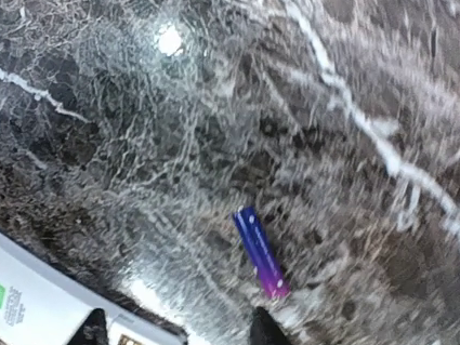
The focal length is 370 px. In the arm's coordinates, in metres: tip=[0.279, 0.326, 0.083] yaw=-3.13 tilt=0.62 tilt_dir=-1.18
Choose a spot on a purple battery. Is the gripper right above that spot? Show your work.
Purple battery: pixel (246, 220)
Spot straight below the gripper: (218, 269)
Gap right in the image ≈ 0.012 m
Gap up in the image ≈ 0.023 m
Image right, in the arm's axes = (cos(yaw), sin(yaw)) = (cos(-3.13), sin(-3.13)) = (-1.000, -0.012)
Image up, in the arm's axes = (-sin(yaw), cos(yaw)) = (0.012, -1.000)
Move = gap right × image right + gap up × image up = 0.012 × (-1.000, -0.012) + 0.023 × (0.012, -1.000) = (-0.012, -0.023) m
Goal = tip + move = (0.279, 0.326) + (-0.012, -0.023) = (0.267, 0.303) m
Length of the move = √((-0.012)² + (-0.023)²) = 0.026 m
Lined up (within 0.02 m)? 0.026 ≥ 0.02, so no
